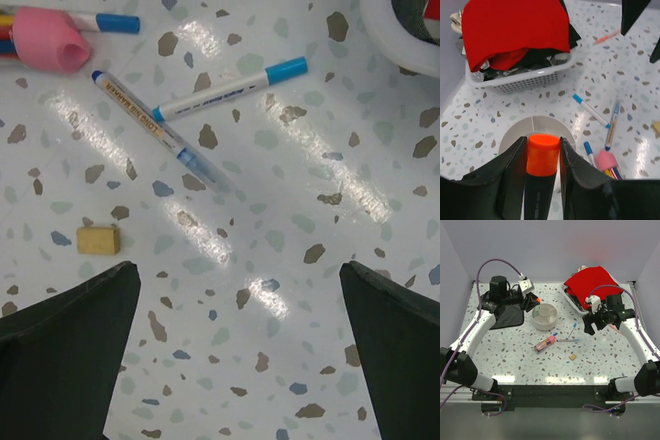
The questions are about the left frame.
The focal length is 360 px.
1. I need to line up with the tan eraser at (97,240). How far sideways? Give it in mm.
Around 119 mm left.
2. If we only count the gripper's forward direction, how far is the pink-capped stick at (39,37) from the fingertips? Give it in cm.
17.5 cm forward.
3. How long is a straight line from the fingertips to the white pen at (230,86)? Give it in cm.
17.7 cm in a straight line.
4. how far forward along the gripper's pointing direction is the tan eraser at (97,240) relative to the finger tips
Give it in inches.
3.9 in along the approach axis.
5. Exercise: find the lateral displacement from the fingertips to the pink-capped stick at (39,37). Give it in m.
0.139 m left, roughly.
